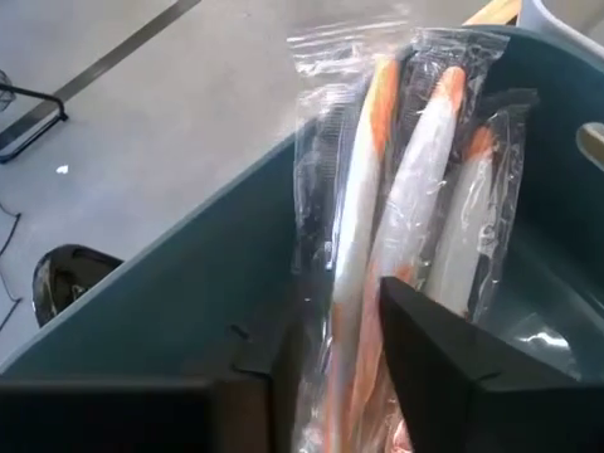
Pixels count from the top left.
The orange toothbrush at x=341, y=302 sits 0.01m from the gripper's fingertips.
